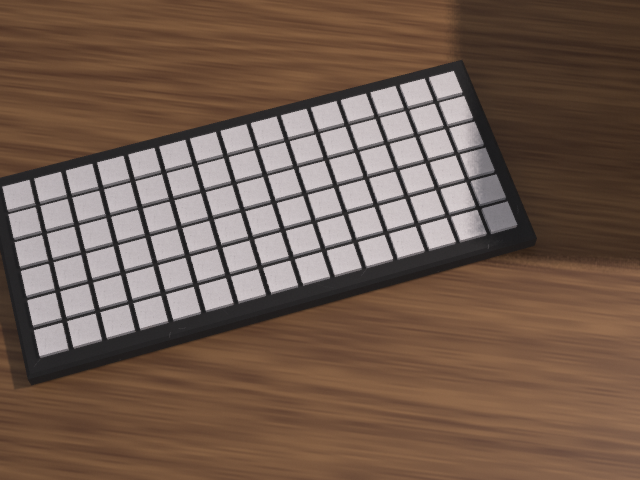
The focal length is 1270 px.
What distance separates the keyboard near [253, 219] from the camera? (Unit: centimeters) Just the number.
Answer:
74.2
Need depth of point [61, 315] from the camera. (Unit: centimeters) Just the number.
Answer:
71.8
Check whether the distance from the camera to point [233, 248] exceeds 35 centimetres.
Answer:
yes
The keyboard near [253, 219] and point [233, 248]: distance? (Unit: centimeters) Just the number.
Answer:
2.2
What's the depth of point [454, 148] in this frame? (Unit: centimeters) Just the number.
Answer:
76.6
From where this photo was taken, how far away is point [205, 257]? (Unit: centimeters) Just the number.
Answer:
73.1
